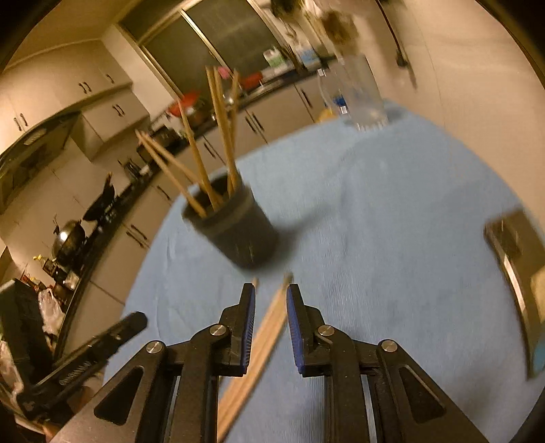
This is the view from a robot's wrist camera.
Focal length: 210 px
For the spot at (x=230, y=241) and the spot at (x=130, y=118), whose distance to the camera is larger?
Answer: spot at (x=130, y=118)
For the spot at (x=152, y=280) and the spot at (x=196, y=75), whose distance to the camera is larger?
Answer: spot at (x=196, y=75)
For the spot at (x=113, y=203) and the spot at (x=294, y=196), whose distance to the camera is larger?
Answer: spot at (x=113, y=203)
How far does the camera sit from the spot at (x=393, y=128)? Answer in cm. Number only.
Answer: 31.1
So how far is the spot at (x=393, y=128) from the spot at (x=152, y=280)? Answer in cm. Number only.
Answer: 56.9
